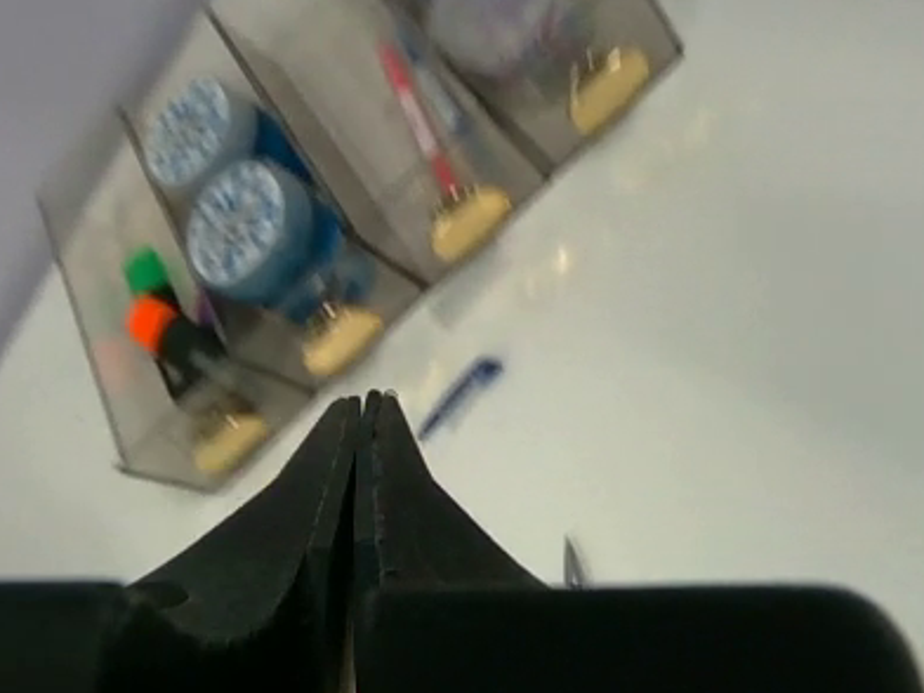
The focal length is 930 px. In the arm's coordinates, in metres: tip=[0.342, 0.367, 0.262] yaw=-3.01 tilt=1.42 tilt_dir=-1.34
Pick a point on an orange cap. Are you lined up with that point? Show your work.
Orange cap: pixel (149, 314)
Where the gripper would land if lowered straight down: (767, 627)
Gap right in the picture: about -0.283 m
Gap up in the picture: about 0.189 m
Picture right, in the arm's axes = (cos(yaw), sin(yaw)) = (cos(-3.01), sin(-3.01)) = (-0.991, -0.131)
Picture up, in the arm's axes = (-sin(yaw), cos(yaw)) = (0.131, -0.991)
Move = gap right * picture right + gap up * picture up = -0.283 * (-0.991, -0.131) + 0.189 * (0.131, -0.991) = (0.305, -0.150) m
Target = tip + move = (0.342, 0.367) + (0.305, -0.150) = (0.647, 0.217) m
Distance to move = sqrt(0.305^2 + (-0.150)^2) = 0.340 m
Lined up (within 0.02 m)? 0.340 >= 0.02, so no
